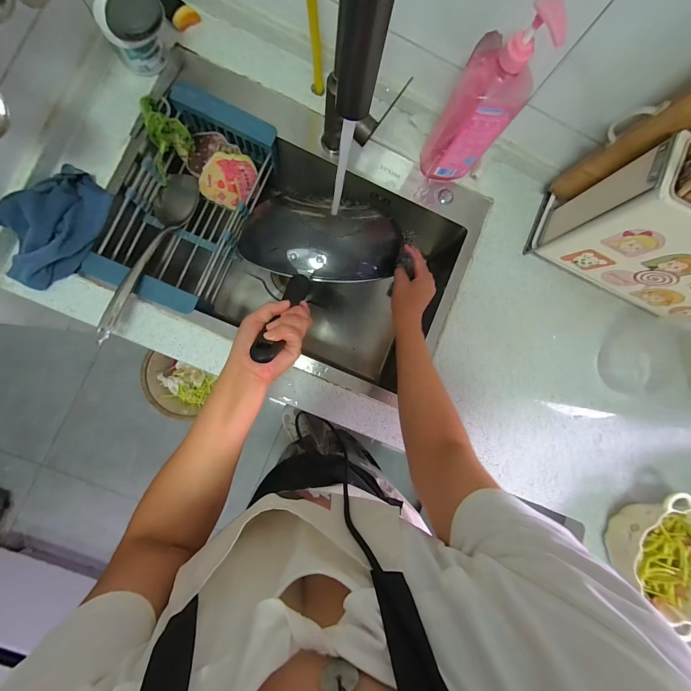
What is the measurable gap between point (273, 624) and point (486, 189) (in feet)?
2.33

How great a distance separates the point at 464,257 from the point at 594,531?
0.58 metres

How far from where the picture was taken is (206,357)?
51.8cm

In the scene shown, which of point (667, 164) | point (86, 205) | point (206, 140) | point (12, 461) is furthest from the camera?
point (12, 461)

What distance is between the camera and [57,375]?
1.22 meters

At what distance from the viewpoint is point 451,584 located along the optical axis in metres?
0.20

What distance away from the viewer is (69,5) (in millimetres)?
445

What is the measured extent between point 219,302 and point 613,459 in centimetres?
98.6

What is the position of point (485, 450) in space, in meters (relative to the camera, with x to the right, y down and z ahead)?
(0.262, 0.195, 0.567)

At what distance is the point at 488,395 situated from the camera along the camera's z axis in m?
0.58

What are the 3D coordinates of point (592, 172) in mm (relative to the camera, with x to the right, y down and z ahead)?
(397, -279, 484)

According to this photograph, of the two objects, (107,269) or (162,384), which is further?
(162,384)

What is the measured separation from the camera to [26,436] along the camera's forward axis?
3.827ft

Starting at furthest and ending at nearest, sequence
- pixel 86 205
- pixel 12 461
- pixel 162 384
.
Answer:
pixel 12 461, pixel 162 384, pixel 86 205

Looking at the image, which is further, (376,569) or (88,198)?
(88,198)

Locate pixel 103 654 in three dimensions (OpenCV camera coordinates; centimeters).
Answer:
(-14.4, 18.4, 18.0)

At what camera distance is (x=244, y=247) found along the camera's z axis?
0.54 metres

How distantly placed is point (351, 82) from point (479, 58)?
284 mm

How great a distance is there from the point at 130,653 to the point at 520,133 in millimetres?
817

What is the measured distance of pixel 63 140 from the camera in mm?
496

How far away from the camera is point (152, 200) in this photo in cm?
58.3

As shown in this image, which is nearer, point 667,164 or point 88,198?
point 667,164

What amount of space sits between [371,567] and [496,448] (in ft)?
1.44
